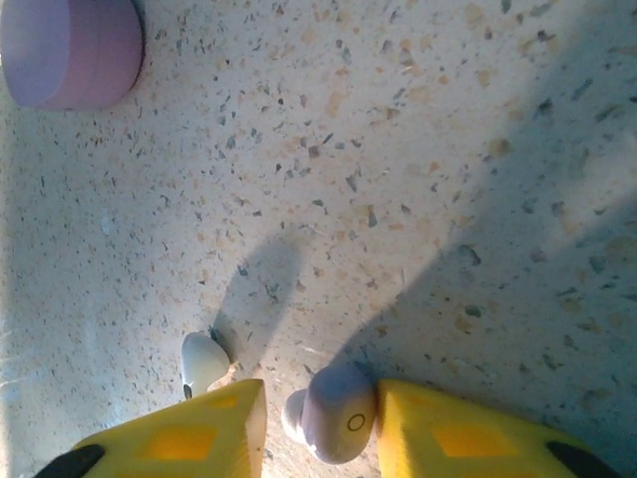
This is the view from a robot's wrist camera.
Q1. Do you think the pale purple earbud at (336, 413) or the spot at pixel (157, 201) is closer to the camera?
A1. the pale purple earbud at (336, 413)

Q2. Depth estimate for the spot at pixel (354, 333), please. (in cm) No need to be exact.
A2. around 10 centimeters

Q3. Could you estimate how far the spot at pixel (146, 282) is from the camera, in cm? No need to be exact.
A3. around 15 centimeters

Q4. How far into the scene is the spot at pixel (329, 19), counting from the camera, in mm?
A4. around 90 millimeters

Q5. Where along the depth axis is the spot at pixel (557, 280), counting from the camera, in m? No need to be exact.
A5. around 0.07 meters

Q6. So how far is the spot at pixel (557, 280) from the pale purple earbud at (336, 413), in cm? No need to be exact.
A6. around 5 centimeters

